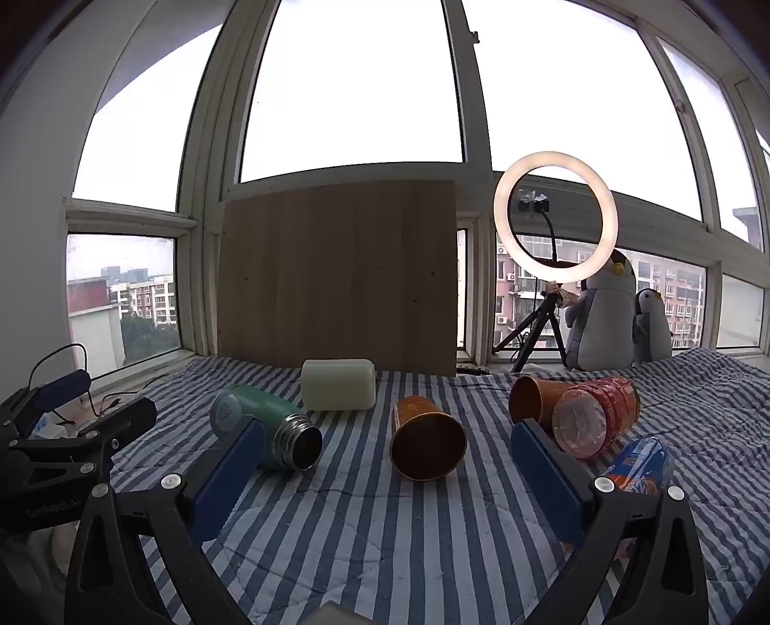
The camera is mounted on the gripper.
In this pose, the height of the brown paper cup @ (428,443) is 6.7 cm.
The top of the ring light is 33.7 cm above the bed.
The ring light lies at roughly 48.3 cm from the camera.
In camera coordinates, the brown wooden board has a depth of 58.2 cm.
